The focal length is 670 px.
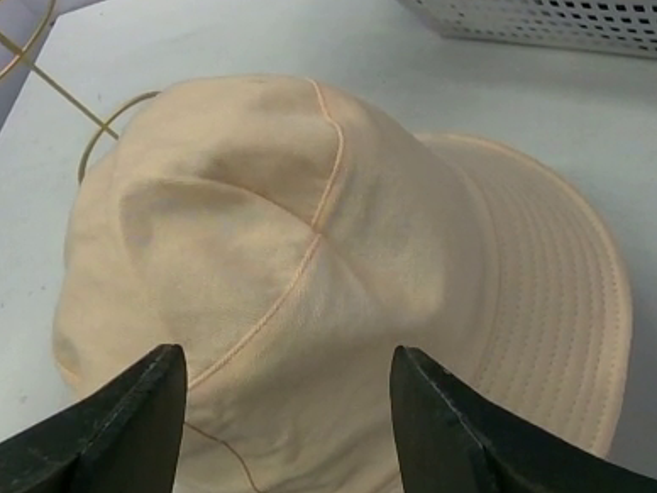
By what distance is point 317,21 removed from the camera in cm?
66.4

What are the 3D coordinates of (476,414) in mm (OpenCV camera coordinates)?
(21, 24, 98)

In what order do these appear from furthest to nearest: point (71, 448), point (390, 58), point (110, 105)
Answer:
point (110, 105) → point (390, 58) → point (71, 448)

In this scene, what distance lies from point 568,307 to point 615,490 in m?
0.227

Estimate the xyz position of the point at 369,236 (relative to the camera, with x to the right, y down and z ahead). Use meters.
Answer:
(0.014, -0.003, 0.235)

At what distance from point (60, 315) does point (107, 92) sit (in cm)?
61.3

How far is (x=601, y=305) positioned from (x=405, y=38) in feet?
1.226

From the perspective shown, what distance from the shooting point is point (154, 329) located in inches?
8.58

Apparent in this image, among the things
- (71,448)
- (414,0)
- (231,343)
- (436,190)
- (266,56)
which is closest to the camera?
(71,448)

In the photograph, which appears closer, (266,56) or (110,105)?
(266,56)

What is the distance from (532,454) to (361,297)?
14.5 cm

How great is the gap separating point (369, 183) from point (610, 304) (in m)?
0.125

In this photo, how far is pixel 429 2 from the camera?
50.5cm

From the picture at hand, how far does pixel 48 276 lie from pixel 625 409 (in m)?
0.551

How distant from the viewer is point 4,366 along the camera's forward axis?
64.0 centimetres

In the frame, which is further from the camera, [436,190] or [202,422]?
[436,190]

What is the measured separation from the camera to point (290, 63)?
0.653m

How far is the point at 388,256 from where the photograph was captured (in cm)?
23.6

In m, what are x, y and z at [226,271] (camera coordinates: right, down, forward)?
(-0.034, 0.008, 0.219)

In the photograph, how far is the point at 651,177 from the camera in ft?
1.391

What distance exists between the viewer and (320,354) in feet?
0.714

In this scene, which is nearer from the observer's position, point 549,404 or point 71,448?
point 71,448

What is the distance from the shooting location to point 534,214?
0.304 m
